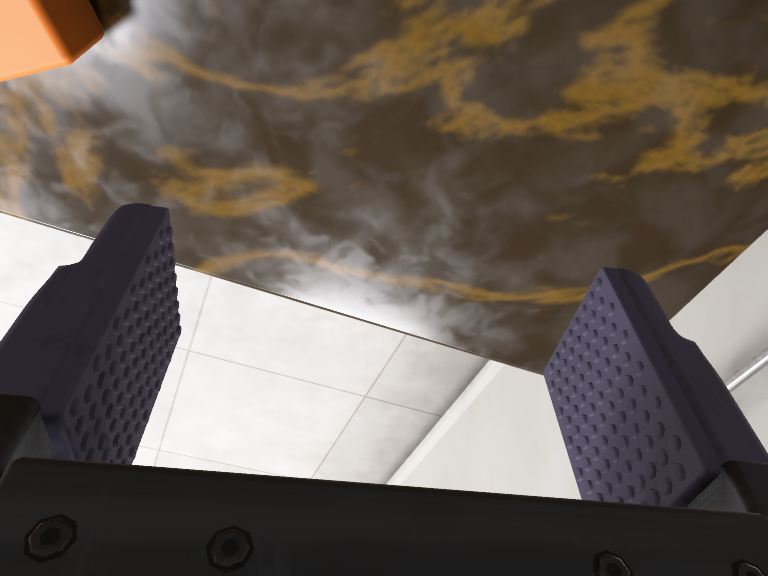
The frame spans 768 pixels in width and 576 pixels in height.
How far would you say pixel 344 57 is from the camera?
32.4 centimetres

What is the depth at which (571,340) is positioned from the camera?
0.443ft

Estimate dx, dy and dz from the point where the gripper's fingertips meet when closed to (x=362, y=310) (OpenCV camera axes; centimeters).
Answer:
(-1.7, 1.6, 32.7)

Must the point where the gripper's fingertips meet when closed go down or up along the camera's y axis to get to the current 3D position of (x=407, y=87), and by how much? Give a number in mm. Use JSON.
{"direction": "up", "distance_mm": 126}

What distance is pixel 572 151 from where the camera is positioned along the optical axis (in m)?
0.366

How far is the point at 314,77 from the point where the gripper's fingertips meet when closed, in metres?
0.242

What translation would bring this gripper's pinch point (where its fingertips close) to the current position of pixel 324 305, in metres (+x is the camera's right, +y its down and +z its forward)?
(-0.049, 0.011, 0.322)

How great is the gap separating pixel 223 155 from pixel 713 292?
39.30 inches

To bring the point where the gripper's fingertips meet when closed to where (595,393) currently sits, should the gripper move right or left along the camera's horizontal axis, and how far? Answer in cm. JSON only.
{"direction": "right", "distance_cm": 4.7}

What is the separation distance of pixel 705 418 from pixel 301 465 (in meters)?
2.215

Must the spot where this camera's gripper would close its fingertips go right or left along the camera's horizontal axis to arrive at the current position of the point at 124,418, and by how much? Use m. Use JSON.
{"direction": "left", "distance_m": 0.046}

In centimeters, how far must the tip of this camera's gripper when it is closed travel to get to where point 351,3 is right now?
23.7

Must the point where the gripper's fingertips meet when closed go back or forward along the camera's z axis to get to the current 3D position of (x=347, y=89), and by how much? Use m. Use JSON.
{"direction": "forward", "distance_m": 0.205}

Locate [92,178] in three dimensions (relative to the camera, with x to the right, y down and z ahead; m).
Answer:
(-0.199, -0.075, 0.374)

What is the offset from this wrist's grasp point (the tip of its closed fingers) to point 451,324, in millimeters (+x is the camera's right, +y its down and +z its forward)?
(59, 28, 339)

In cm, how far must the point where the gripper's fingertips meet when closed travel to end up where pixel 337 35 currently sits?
23.8

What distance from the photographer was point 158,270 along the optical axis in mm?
109

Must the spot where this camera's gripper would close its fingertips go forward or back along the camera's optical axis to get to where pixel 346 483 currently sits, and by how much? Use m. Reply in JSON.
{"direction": "back", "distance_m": 0.066}

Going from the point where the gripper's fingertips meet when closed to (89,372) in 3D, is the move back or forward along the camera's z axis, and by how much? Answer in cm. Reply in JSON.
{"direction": "back", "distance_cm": 5.0}
